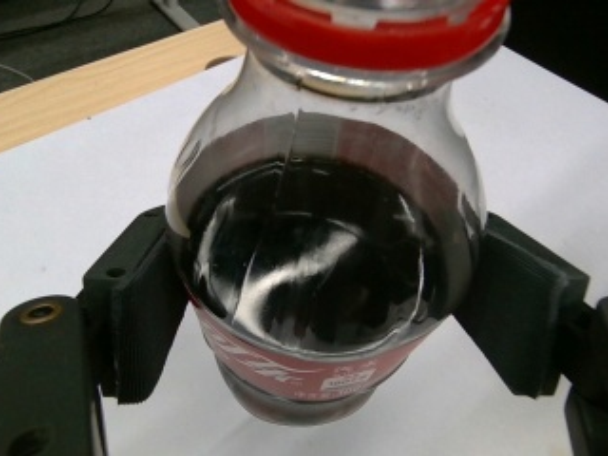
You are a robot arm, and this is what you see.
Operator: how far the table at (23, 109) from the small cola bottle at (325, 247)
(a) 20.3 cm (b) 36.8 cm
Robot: (b)
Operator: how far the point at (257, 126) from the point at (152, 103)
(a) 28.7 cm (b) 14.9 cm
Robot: (a)
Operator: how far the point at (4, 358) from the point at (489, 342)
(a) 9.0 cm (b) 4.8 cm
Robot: (a)
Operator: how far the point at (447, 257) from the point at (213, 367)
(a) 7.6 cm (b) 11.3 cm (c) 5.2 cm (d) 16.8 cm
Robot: (d)
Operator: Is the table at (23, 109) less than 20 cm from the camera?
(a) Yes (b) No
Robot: (b)
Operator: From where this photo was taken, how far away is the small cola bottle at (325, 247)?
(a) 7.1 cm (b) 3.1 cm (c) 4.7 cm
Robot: (a)
